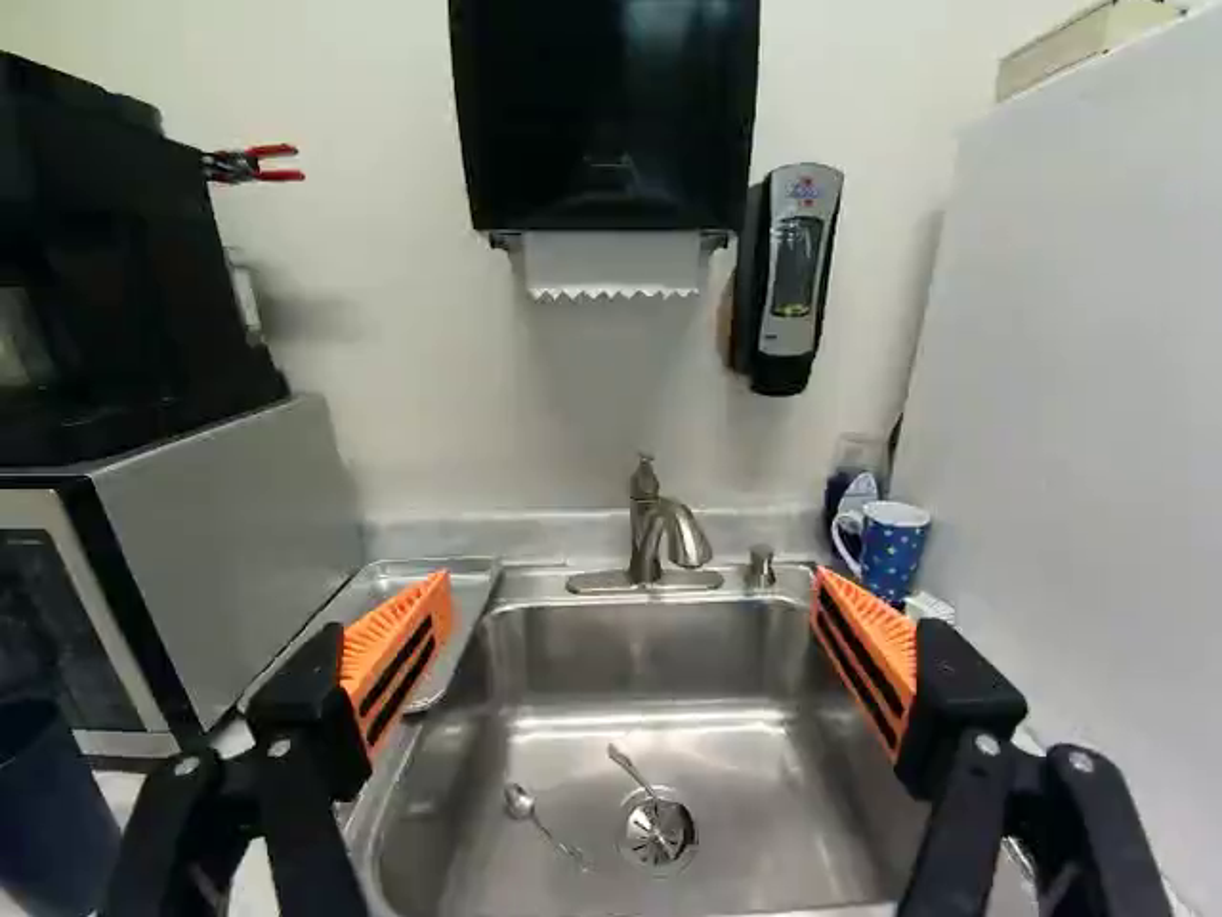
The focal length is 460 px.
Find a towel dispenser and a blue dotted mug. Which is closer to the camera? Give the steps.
Towel dispenser: at (608, 109), depth ~ 43.1 cm
Blue dotted mug: at (892, 530), depth ~ 65.5 cm
Comparison: 43.1 < 65.5
Closer to the camera: towel dispenser
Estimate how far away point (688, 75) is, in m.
0.42
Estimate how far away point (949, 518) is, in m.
0.63
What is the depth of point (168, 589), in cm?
42.4
